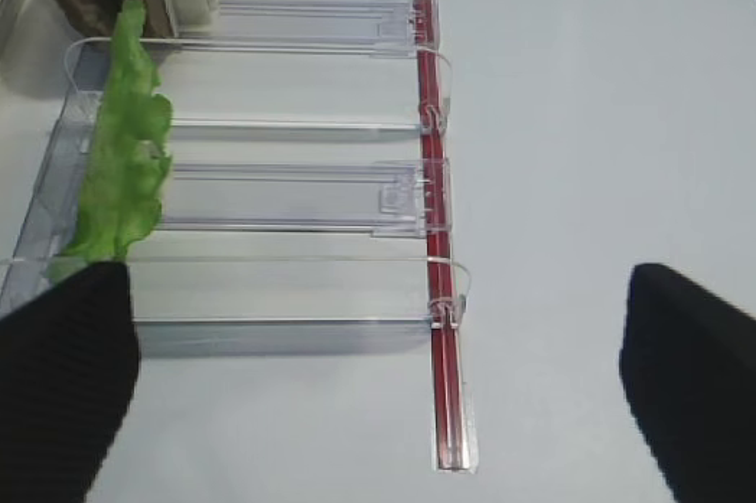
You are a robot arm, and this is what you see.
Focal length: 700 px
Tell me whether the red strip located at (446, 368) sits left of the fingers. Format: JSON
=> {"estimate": false}
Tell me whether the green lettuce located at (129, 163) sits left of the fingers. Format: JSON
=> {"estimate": true}
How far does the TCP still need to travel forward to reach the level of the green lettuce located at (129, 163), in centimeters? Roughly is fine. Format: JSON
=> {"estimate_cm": 12}
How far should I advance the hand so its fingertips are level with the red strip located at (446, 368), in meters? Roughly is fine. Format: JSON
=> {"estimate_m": 0.13}
